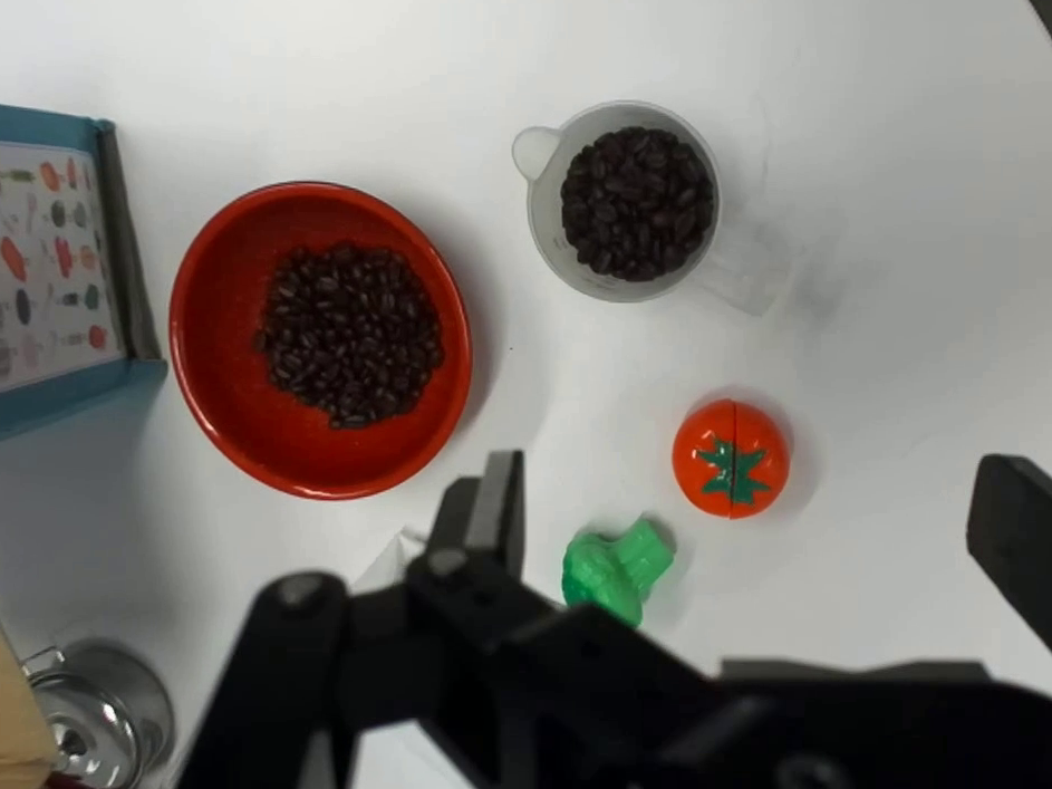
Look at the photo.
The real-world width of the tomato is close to 5.8 cm.
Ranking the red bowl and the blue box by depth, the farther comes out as the red bowl.
